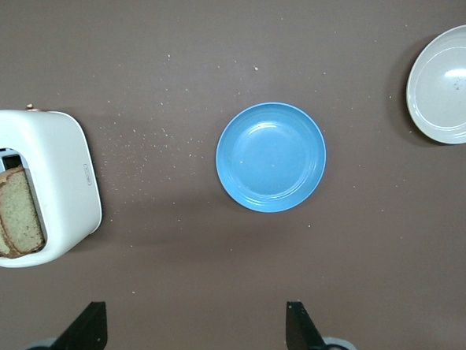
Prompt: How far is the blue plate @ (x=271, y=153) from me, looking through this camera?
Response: ~563 millimetres

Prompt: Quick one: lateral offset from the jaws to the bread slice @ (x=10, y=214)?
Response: left by 243 millimetres

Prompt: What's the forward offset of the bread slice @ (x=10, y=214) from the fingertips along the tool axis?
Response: ~209 millimetres

